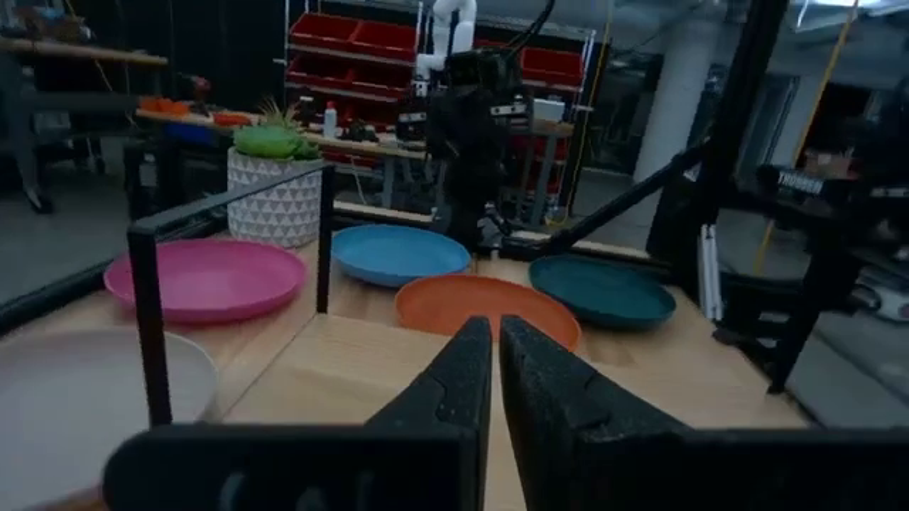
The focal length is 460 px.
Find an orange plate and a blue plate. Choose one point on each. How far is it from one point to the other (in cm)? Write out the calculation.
Orange plate: pixel (436, 300), depth: about 54.8 cm
Blue plate: pixel (387, 254), depth: about 65.1 cm
Gap in the image plane: about 9.3 cm
Depth gap = 65.1 - 54.8 = 10.3 cm
Total distance = sqrt(gap in the image plane^2 + depth gap^2) = sqrt(9.3^2 + 10.3^2) = 13.9 cm
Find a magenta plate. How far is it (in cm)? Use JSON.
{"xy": [229, 278], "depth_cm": 52.0}
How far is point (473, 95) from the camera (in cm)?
53.8
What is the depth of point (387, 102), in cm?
344.8
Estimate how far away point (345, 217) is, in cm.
80.2
